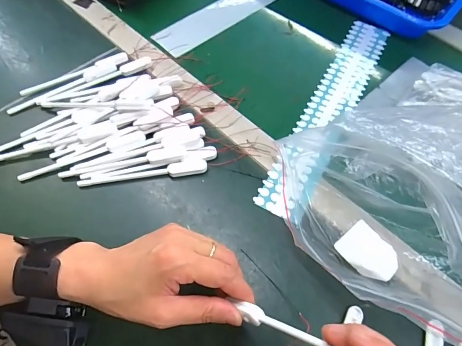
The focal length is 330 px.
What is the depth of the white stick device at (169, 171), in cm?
38.2
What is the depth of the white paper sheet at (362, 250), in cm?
34.3
